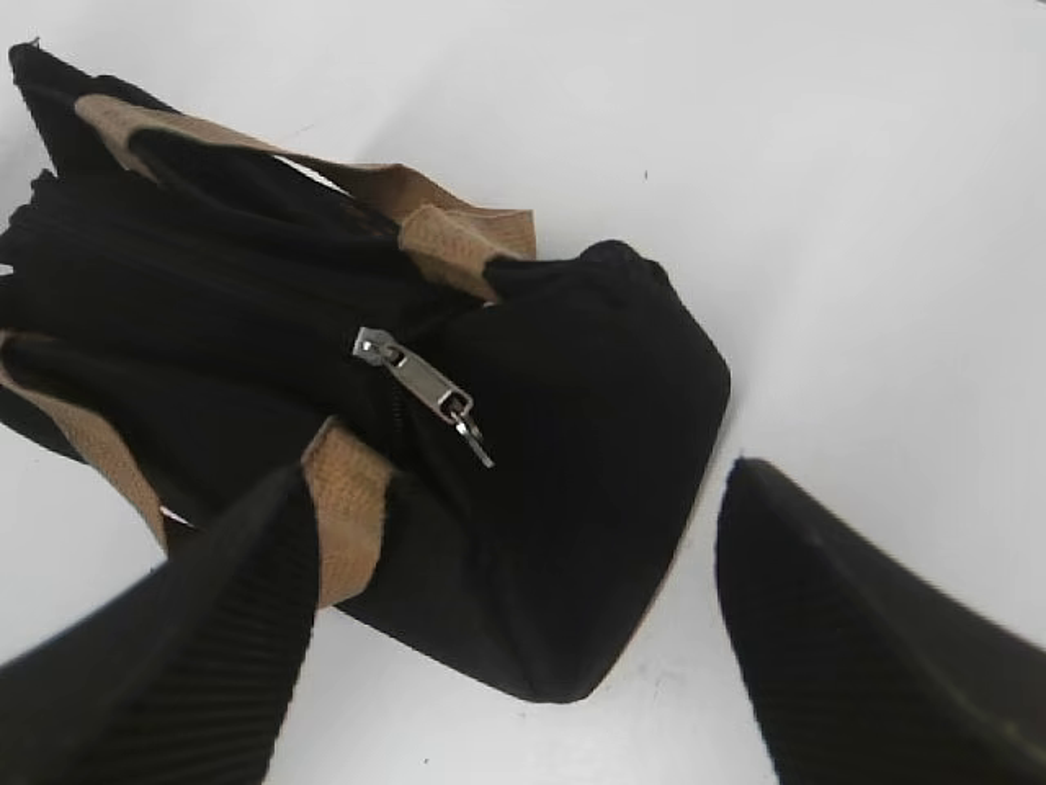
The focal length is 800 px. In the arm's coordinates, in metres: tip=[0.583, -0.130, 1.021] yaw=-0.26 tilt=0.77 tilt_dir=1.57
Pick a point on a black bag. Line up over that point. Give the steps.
Black bag: pixel (241, 326)
Spot straight below the gripper: (635, 582)
Error right in the picture: about -0.086 m
Error up in the picture: about 0.061 m
Picture right, in the arm's axes = (cos(yaw), sin(yaw)) = (cos(-0.26), sin(-0.26)) = (0.966, -0.257)
Picture up, in the arm's axes = (-sin(yaw), cos(yaw)) = (0.257, 0.966)
Move = error right * picture right + error up * picture up = -0.086 * (0.966, -0.257) + 0.061 * (0.257, 0.966) = (-0.067, 0.081) m
Goal = tip + move = (0.583, -0.130) + (-0.067, 0.081) = (0.516, -0.049) m
Distance to move = sqrt((-0.067)^2 + 0.081^2) = 0.105 m
Already lined up (within 0.02 m)? 0.105 >= 0.02, so no
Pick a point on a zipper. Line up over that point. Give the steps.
Zipper: pixel (376, 347)
Spot straight below the gripper: (635, 582)
Error right in the picture: about -0.048 m
Error up in the picture: about 0.051 m
Picture right, in the arm's axes = (cos(yaw), sin(yaw)) = (cos(-0.26), sin(-0.26)) = (0.966, -0.257)
Picture up, in the arm's axes = (-sin(yaw), cos(yaw)) = (0.257, 0.966)
Move = error right * picture right + error up * picture up = -0.048 * (0.966, -0.257) + 0.051 * (0.257, 0.966) = (-0.033, 0.062) m
Goal = tip + move = (0.583, -0.130) + (-0.033, 0.062) = (0.550, -0.068) m
Distance to move = sqrt((-0.033)^2 + 0.062^2) = 0.070 m
Already lined up (within 0.02 m)? 0.070 >= 0.02, so no
